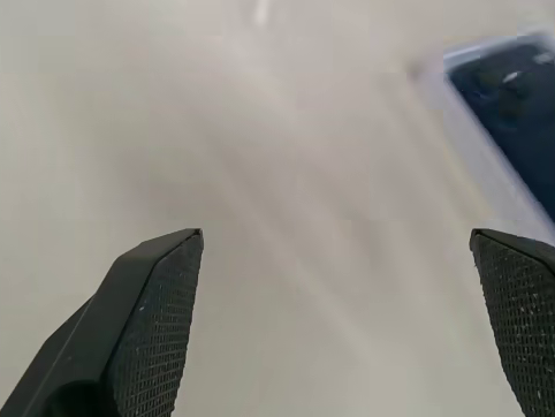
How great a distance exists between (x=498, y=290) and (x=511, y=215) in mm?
126

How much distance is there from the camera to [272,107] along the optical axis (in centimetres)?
20.4

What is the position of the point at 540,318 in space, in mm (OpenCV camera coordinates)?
(43, 18, 72)

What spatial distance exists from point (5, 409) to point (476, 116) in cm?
21.7

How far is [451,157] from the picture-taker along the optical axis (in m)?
0.206

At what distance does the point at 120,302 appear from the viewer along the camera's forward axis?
0.066 m

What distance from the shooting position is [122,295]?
0.222 feet

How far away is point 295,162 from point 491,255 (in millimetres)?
113

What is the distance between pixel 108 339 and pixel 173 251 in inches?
0.97

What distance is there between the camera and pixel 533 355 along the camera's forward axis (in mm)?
74

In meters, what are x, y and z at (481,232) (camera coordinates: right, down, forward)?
(0.045, 0.005, 0.098)

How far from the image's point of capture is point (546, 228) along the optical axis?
19.8cm

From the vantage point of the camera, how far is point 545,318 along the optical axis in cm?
7.1

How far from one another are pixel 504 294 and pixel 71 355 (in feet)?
0.249

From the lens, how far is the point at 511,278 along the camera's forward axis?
8.3 centimetres

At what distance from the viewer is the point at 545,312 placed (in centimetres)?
7.1

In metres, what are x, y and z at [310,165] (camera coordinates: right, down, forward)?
(0.014, -0.019, 0.196)
